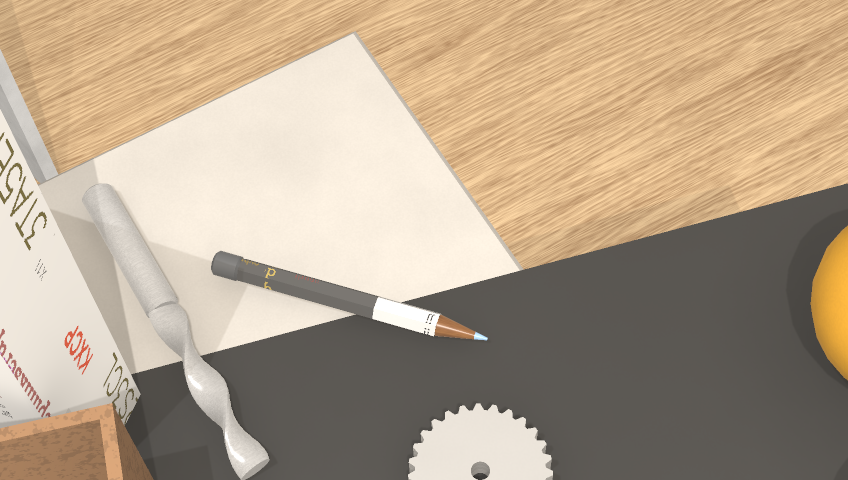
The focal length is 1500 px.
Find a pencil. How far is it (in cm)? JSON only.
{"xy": [338, 297], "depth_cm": 52.0}
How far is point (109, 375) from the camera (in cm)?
48.0
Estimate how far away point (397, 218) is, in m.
0.545
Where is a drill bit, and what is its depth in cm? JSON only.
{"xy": [171, 323], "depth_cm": 51.7}
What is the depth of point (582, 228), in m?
1.518
